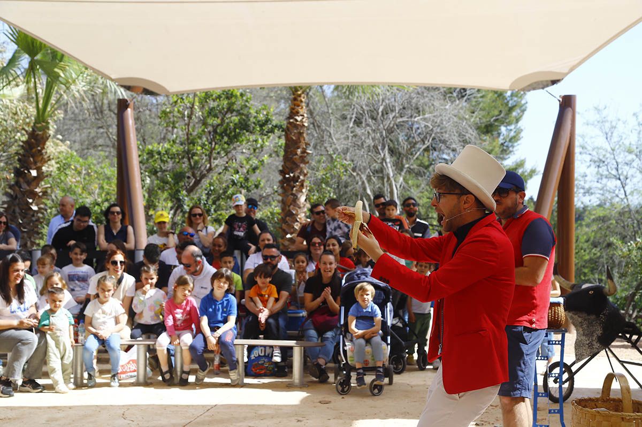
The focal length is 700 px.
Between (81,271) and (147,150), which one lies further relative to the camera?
(147,150)

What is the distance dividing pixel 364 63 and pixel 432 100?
16.0 metres

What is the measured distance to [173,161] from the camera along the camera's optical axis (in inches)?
656

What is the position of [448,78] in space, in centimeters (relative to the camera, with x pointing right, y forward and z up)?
(126, 690, 133)

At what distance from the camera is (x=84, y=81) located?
14711 millimetres

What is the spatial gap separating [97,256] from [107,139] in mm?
16817

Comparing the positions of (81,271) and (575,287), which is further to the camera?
(81,271)

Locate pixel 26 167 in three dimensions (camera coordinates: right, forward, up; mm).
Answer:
(-5201, 12336, 808)

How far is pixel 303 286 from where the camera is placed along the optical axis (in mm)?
8273

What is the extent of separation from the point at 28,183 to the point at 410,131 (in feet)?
44.0

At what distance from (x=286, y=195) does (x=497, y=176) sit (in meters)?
10.7

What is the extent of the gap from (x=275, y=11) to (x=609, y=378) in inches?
146

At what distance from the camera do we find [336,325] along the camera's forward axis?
7.42 meters

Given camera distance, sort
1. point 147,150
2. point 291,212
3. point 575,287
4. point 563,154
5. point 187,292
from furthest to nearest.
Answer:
point 147,150 > point 291,212 > point 563,154 > point 187,292 > point 575,287

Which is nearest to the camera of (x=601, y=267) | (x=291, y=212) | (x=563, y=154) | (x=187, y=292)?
(x=187, y=292)

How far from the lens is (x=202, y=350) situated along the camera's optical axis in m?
6.97

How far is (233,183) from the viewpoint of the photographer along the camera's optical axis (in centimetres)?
1603

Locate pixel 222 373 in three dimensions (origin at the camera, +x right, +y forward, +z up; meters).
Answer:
(-1.08, 7.67, -1.75)

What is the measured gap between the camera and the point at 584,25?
18.3 ft

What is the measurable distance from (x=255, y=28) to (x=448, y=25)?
5.41 feet

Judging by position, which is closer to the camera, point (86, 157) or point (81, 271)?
point (81, 271)

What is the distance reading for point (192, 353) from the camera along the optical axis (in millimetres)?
6988

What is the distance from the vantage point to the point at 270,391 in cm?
662
